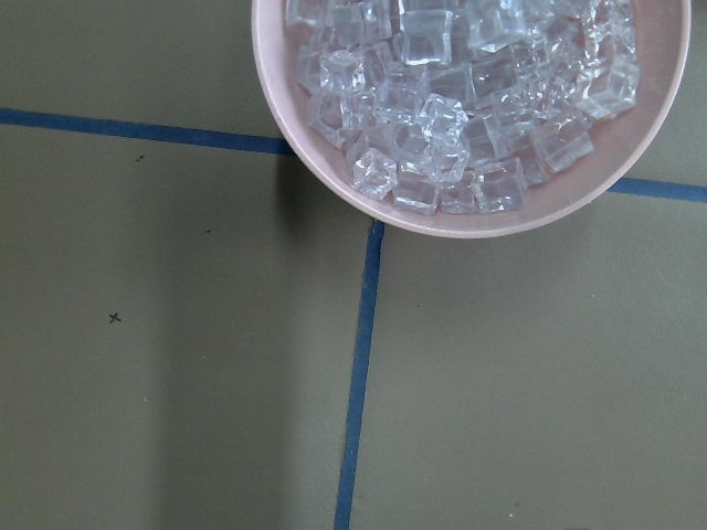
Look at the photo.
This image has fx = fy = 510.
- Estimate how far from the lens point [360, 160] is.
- 275 mm
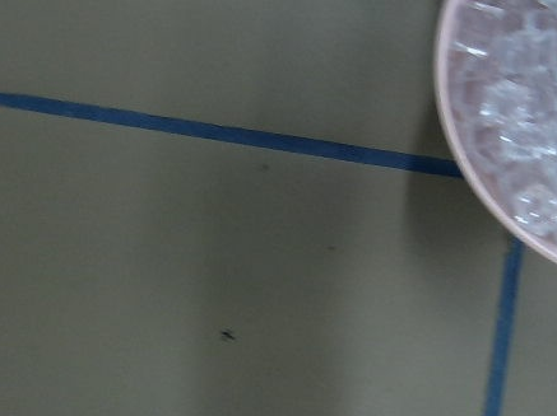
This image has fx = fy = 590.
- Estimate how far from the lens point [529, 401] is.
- 352 mm
